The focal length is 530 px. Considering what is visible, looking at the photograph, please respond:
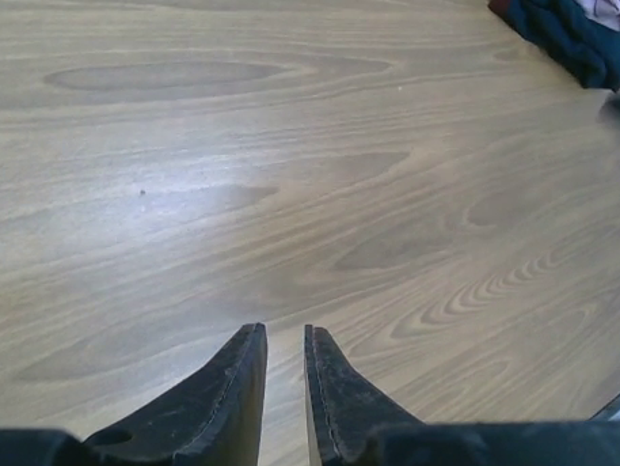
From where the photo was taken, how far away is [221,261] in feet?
1.103

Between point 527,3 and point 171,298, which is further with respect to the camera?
point 527,3

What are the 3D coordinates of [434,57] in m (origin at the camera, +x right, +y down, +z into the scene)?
(0.108, -0.151, 0.473)

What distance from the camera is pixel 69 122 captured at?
0.292 meters

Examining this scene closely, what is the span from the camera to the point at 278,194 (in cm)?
36.6

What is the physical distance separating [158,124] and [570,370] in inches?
19.34

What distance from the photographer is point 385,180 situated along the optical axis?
0.426m

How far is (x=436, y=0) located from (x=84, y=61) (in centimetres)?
31.6

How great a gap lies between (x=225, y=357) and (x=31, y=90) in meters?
0.237

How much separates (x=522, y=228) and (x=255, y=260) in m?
0.306

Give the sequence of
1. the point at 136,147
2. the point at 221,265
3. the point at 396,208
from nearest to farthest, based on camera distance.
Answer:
the point at 136,147, the point at 221,265, the point at 396,208

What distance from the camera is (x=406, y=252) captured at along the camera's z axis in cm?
43.3

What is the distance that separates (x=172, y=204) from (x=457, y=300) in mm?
267

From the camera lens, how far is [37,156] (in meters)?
0.280

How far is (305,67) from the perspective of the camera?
0.390 meters

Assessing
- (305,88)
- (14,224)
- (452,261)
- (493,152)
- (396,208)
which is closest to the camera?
(14,224)

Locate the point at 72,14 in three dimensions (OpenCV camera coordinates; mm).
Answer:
(-131, -120, 299)

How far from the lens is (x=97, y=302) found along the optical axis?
0.289 metres

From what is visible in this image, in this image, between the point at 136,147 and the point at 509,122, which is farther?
the point at 509,122

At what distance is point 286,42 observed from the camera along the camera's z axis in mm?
382

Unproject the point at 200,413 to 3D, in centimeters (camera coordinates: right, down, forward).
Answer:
(-1.7, 2.8, 8.1)

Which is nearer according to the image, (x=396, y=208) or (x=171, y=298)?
(x=171, y=298)

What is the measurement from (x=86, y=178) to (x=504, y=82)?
409 millimetres
